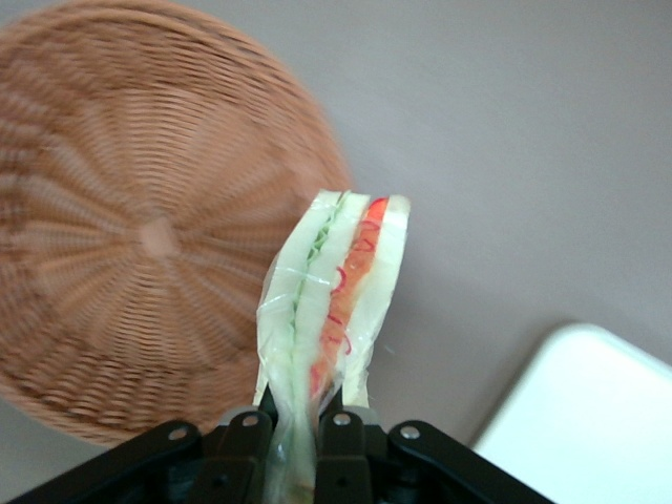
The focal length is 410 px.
Which is farther out, the sandwich at pixel column 333, row 298 or the basket at pixel column 135, row 230?
The basket
which of pixel column 389, row 222 and pixel column 581, row 402 does the camera see from farther away
Pixel column 581, row 402
How far is pixel column 467, row 380 from me, looking through this camera?
About 33 cm
